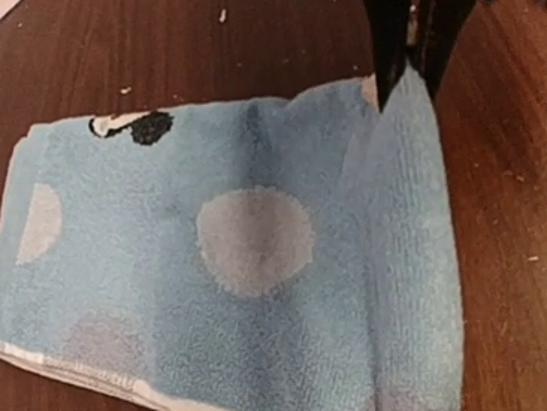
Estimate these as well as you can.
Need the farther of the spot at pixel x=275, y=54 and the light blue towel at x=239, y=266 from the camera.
My answer is the spot at pixel x=275, y=54.
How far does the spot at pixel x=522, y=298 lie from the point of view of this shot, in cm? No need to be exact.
Roughly 15 cm from the viewpoint.
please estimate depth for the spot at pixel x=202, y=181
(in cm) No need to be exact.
21 cm or so.
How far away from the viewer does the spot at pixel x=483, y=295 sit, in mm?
That's 153 mm.
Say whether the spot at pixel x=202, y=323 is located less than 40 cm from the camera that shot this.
Yes.
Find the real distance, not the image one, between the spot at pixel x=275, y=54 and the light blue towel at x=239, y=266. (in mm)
I'd say 104 mm.
